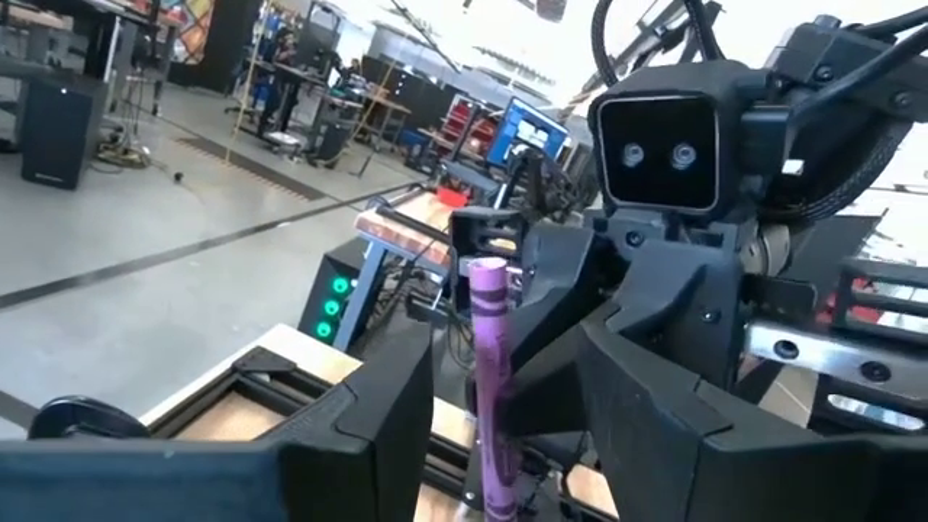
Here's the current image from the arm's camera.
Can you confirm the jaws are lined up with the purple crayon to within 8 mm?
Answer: no
